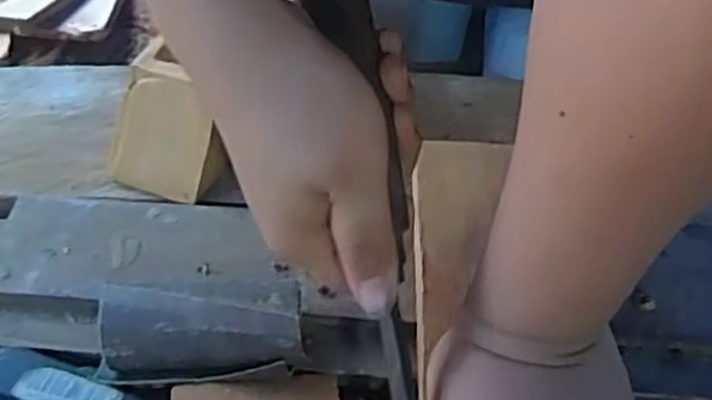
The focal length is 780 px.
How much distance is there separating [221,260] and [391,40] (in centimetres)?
15.6

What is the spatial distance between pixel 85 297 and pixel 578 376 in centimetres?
24.6

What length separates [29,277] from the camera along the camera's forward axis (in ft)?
1.331

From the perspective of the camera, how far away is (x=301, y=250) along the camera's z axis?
1.006 feet

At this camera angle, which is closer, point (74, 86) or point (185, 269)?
point (185, 269)

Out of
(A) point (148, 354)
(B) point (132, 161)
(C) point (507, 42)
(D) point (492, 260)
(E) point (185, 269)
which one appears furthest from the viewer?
(C) point (507, 42)

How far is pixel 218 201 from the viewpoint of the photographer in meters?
0.445

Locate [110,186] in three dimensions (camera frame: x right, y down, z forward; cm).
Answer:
(-14.2, -0.7, 45.4)

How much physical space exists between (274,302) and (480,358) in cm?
10.8

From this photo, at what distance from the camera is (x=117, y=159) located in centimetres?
45.0

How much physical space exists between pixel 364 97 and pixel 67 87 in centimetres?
30.5

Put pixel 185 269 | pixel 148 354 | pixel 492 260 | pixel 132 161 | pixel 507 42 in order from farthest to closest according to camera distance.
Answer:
pixel 507 42 → pixel 132 161 → pixel 185 269 → pixel 148 354 → pixel 492 260

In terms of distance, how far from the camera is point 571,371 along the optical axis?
0.306 m

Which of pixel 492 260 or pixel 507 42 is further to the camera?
pixel 507 42

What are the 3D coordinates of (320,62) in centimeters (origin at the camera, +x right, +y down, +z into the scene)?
(-1.3, -4.9, 28.2)

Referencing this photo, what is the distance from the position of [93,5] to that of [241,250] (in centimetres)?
123.1

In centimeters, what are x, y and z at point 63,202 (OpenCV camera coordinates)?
(-16.5, 0.2, 44.4)

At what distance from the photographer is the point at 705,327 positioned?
380 millimetres

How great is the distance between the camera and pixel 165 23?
0.971ft

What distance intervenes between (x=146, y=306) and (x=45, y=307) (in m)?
0.069

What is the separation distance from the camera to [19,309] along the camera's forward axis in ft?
1.324

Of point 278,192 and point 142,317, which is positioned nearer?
point 278,192

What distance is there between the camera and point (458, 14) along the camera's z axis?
544 mm
